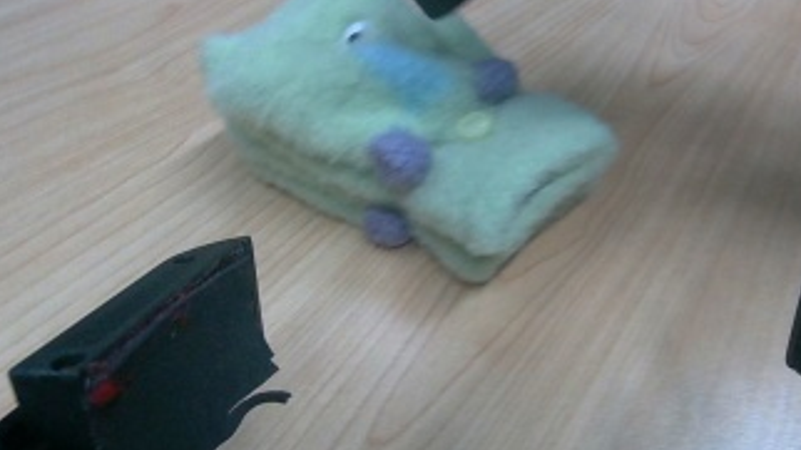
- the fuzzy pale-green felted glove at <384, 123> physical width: 10.2 centimetres
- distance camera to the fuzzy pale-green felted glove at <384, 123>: 15.4 centimetres
